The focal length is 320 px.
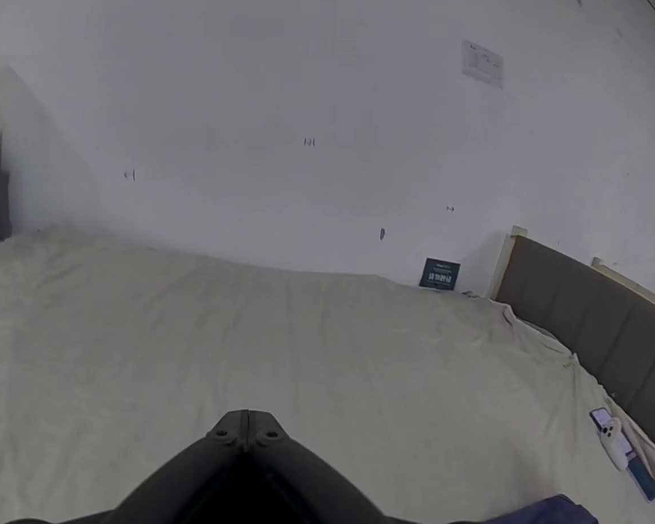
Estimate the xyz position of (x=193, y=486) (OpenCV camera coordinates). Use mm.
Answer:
(-28, 53, 58)

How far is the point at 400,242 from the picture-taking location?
1.286m

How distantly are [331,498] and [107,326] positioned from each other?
2.110ft

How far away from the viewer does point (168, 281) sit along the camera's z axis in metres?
0.806

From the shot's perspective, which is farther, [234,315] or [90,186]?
[90,186]

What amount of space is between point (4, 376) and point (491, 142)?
1.675 metres

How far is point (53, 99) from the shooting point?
83.6 cm

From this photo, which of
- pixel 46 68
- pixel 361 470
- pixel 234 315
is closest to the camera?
pixel 361 470

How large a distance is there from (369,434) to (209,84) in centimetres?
113.4

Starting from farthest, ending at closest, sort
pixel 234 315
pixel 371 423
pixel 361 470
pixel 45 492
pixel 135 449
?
pixel 234 315
pixel 371 423
pixel 361 470
pixel 135 449
pixel 45 492

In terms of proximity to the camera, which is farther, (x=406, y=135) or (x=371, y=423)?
(x=406, y=135)

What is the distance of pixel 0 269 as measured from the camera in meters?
0.560

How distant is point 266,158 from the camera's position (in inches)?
43.03

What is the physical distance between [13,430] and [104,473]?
153mm

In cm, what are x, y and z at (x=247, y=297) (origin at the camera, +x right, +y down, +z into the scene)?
(-21.1, 9.6, 83.4)

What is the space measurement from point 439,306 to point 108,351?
1.019 metres

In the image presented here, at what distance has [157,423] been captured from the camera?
0.367 meters

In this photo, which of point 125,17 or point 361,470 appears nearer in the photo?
point 361,470

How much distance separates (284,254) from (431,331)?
0.608 metres

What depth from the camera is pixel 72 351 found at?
1.395ft

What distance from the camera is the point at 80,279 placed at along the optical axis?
26.41 inches

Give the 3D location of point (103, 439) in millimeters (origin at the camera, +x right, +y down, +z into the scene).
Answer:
(-282, 238, 305)

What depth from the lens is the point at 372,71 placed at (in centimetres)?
106.3
